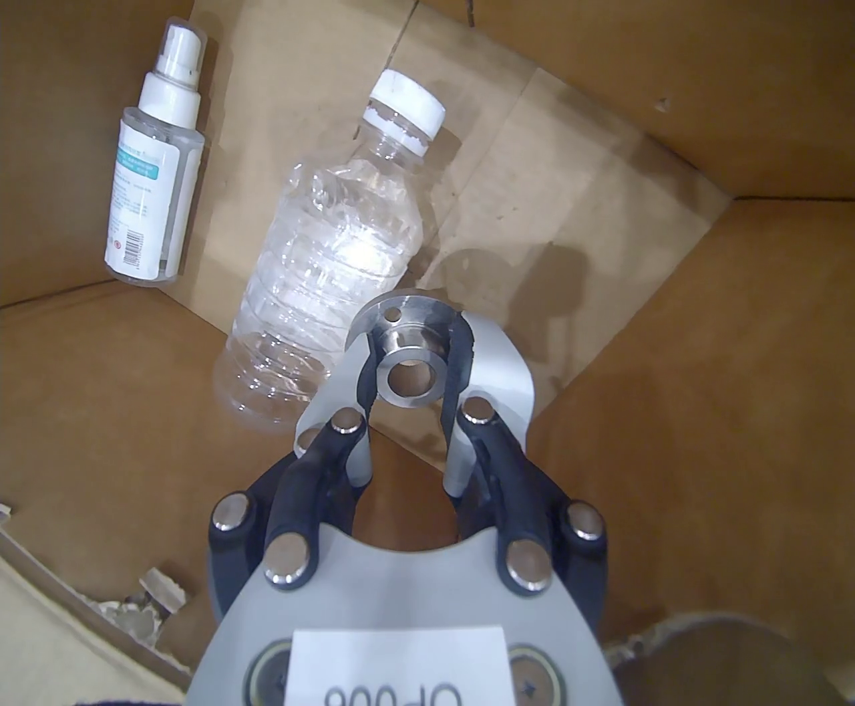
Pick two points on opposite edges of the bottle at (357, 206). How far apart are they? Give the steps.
True span: about 18.1 cm
Edges: (232, 409), (428, 91)
Span in the image = sqrt((428 - 232)^2 + (409 - 91)^2) = 374 px
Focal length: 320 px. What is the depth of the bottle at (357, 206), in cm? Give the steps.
Distance from the camera = focal length * true span / span in the image = 320 * 18.1 / 374 = 15.5 cm
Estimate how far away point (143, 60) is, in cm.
15.0
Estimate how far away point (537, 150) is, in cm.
14.7
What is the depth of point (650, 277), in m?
0.155
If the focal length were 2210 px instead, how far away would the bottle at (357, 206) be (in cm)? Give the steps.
Distance from the camera = focal length * true span / span in the image = 2210 * 18.1 / 374 = 107.0 cm
